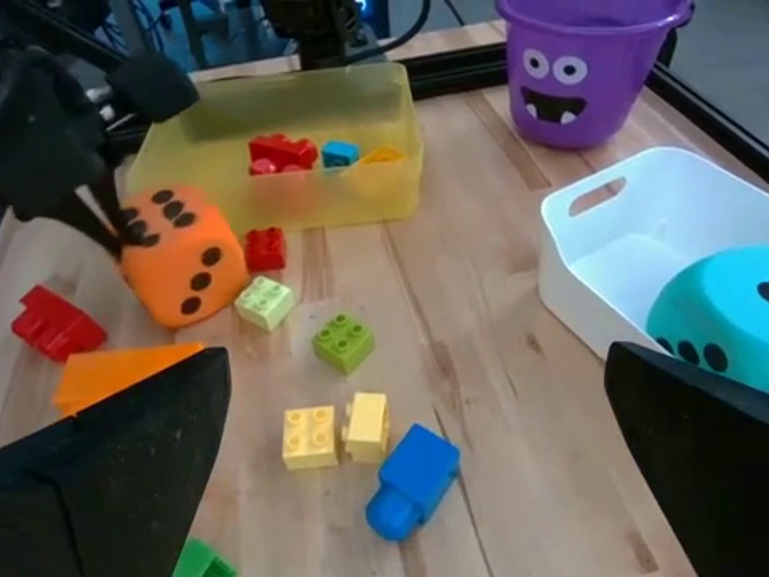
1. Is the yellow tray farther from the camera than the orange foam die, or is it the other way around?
the yellow tray
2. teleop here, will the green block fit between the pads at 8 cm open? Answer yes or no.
yes
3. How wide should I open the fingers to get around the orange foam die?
8.1 cm
